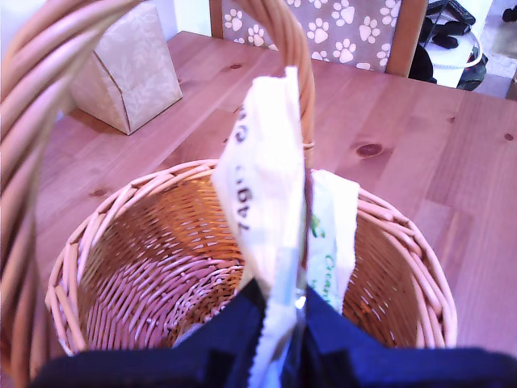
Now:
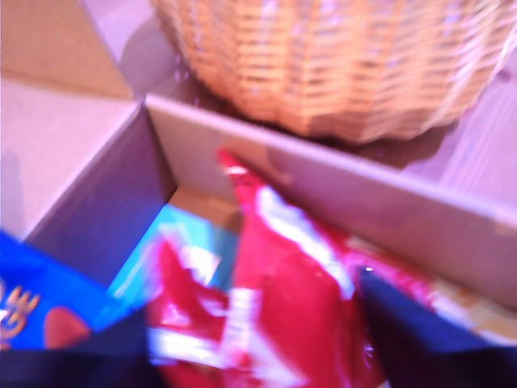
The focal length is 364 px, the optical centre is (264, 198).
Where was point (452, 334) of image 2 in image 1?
on the gripper
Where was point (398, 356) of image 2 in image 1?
on the gripper
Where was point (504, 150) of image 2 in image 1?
out of view
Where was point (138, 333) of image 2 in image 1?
on the gripper
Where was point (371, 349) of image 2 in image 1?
on the gripper
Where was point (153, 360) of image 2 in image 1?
on the gripper
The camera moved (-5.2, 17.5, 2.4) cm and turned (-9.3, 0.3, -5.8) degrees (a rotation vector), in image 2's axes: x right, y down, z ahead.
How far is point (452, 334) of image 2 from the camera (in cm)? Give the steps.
Match in image 1: it moves with the camera, so can't triangulate
Estimated depth ≈ 8.3 cm
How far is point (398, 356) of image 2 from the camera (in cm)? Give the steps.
Match in image 1: it moves with the camera, so can't triangulate
Estimated depth ≈ 9.2 cm
